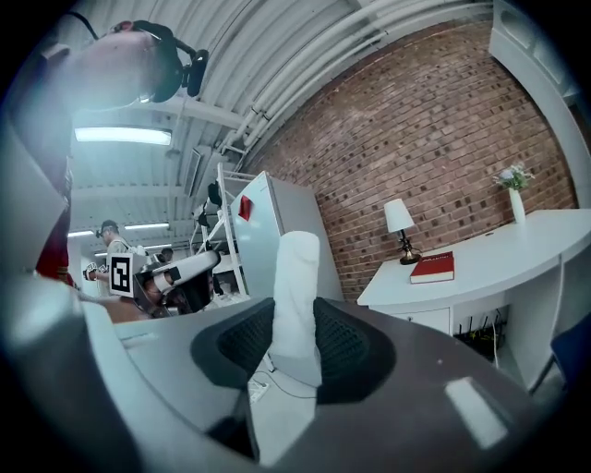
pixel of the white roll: (x=296, y=300)
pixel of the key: not found
